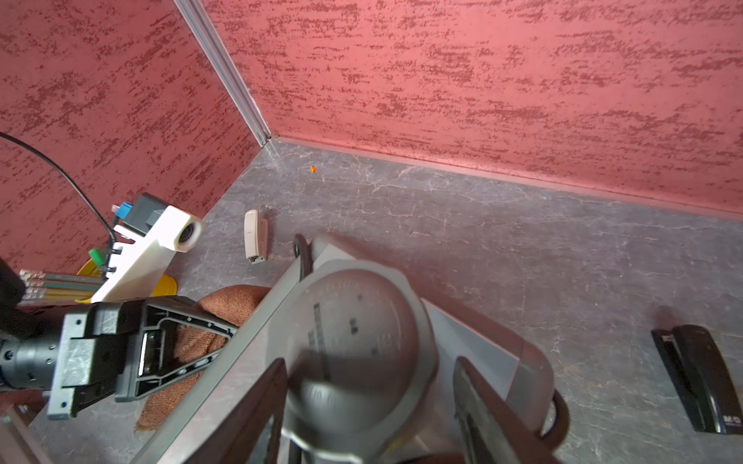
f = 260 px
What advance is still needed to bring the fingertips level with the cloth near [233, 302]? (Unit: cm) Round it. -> 10 centimetres forward.
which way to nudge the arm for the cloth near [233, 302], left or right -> Left!
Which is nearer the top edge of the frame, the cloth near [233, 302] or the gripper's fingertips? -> The cloth near [233, 302].
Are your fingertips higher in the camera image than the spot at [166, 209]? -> No.
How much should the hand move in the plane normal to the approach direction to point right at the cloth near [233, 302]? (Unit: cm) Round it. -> 11 centimetres left, 6 centimetres down.
